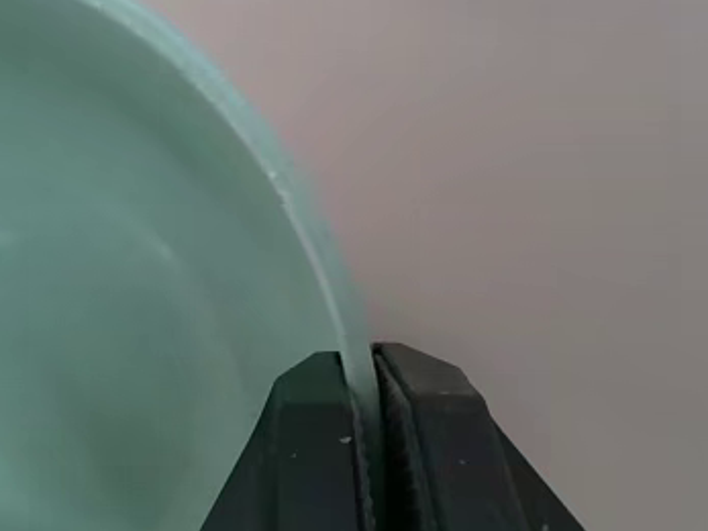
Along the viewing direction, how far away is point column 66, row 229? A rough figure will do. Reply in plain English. Depth: 12 cm.
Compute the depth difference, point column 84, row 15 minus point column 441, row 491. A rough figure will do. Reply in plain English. Approximately 2 cm.
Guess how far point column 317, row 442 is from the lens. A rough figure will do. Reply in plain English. Around 7 cm.
